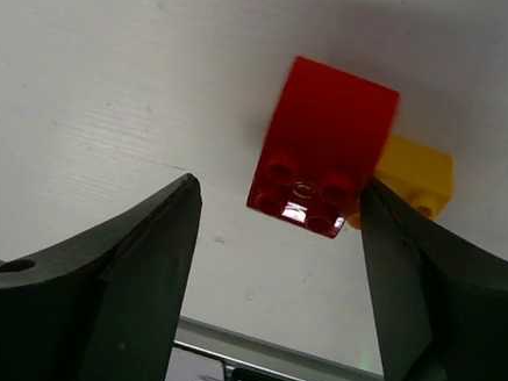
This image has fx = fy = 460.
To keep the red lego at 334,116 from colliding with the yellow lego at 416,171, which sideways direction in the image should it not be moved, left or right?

right

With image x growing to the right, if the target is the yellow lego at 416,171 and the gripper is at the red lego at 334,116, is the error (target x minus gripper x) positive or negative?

positive

